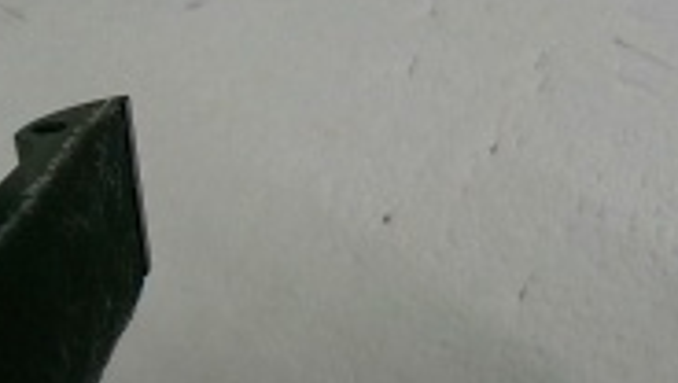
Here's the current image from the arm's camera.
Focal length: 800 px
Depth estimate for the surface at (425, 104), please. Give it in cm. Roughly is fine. About 17 centimetres
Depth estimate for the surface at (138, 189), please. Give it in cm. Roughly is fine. About 11 centimetres
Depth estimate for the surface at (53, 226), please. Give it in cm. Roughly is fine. About 9 centimetres
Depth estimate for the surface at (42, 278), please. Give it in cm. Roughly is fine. About 8 centimetres
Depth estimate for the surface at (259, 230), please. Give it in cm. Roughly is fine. About 15 centimetres
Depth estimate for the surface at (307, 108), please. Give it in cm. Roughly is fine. About 17 centimetres
